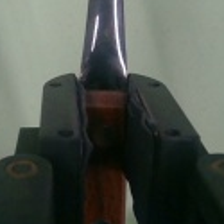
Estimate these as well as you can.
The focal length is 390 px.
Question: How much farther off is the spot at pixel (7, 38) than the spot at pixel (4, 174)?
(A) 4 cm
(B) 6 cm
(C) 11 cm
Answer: C

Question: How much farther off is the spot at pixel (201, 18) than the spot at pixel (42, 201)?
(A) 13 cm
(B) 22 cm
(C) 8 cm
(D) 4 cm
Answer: A

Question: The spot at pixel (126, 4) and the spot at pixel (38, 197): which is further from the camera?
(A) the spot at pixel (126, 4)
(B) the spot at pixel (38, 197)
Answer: A

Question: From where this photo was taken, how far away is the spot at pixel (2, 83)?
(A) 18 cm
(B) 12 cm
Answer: A

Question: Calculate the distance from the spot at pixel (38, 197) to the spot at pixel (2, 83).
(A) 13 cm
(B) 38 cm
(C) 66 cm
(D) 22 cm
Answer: A

